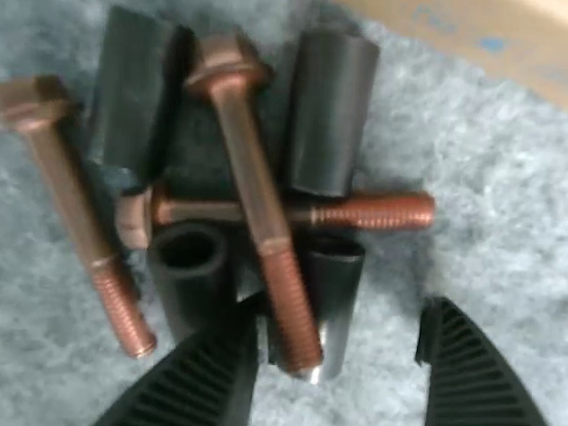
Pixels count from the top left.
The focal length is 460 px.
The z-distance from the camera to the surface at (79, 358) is 13.6 cm.
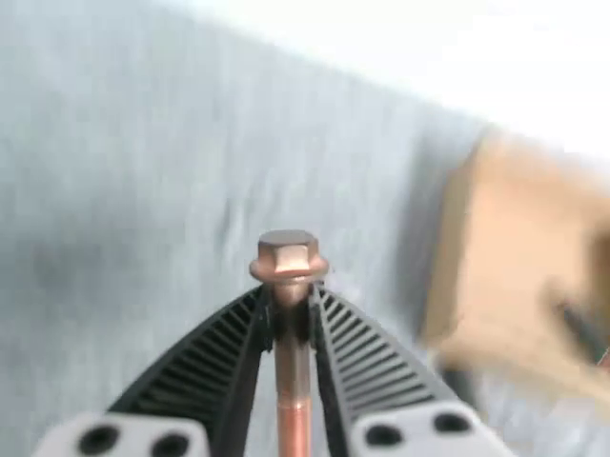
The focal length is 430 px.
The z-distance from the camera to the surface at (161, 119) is 33.3 cm.
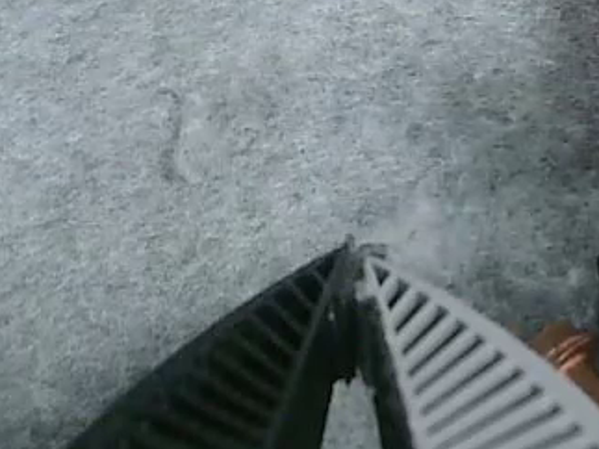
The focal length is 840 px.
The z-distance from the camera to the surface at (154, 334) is 23.2 cm.
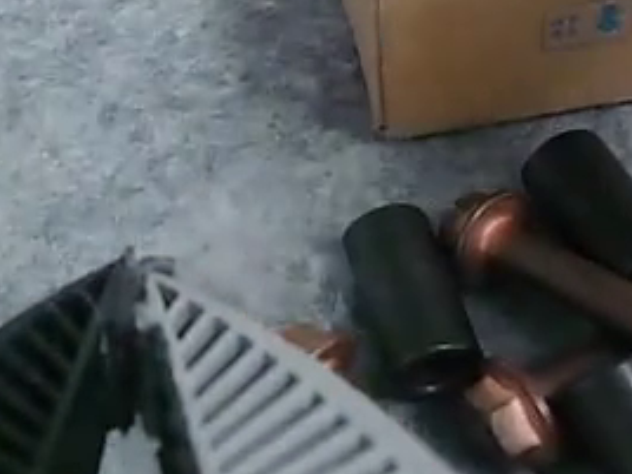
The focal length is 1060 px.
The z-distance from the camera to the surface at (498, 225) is 21.2 cm.
